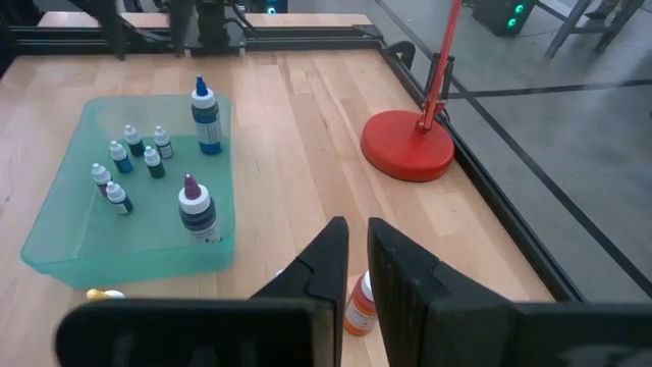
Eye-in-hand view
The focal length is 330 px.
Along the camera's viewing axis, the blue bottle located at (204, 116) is 43.4 centimeters out.
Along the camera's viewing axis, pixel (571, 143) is 226.1 centimeters out.
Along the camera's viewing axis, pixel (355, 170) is 49.5 centimeters out.
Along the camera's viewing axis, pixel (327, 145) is 52.8 centimeters out.
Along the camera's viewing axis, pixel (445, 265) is 7.2 centimeters out.
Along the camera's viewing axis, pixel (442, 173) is 50.5 centimeters out.
